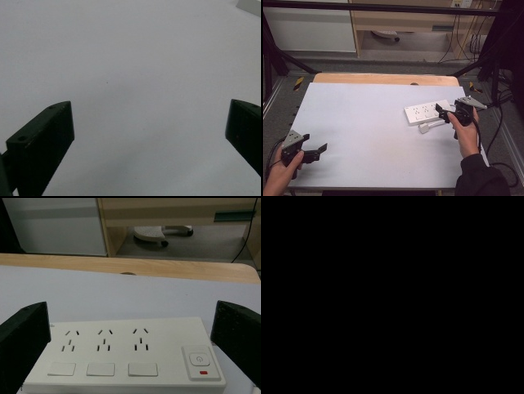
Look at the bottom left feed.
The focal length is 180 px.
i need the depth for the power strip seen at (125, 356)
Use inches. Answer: 7.7 in
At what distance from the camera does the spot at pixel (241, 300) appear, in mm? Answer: 282 mm
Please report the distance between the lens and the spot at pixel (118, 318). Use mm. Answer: 272 mm
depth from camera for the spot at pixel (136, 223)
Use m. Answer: 1.354 m
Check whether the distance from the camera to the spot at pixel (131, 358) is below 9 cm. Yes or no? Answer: No
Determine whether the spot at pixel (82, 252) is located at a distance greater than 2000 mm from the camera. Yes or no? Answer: No
